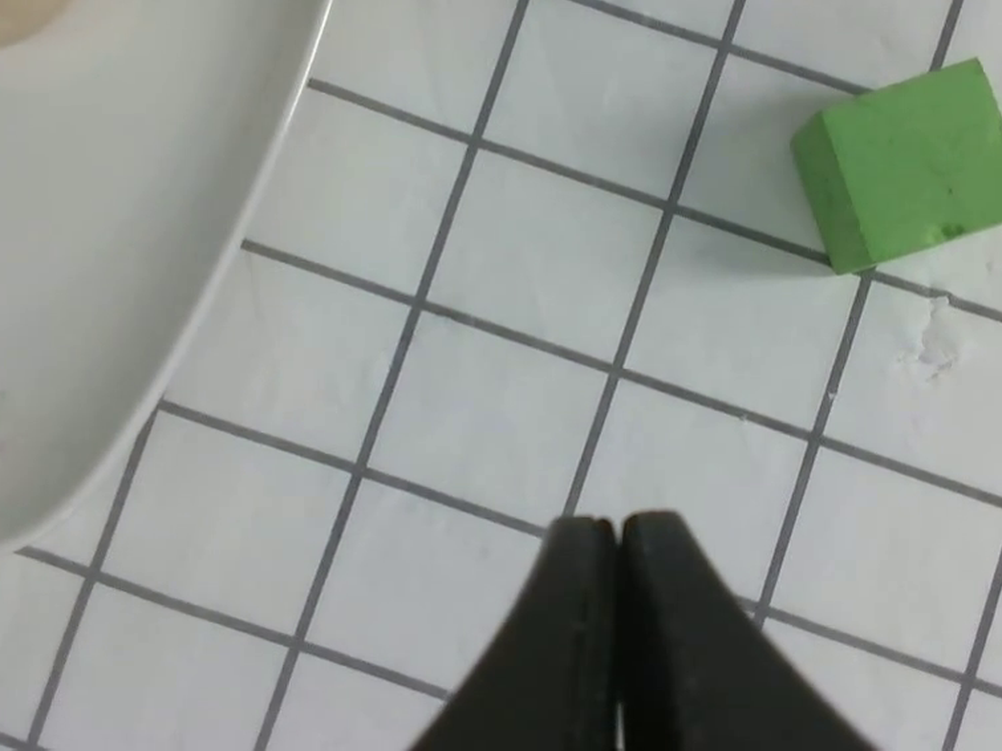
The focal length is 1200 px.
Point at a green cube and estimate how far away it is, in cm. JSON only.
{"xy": [905, 151], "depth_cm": 24.8}
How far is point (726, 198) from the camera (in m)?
0.284
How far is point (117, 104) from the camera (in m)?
0.276
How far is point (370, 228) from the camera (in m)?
0.283
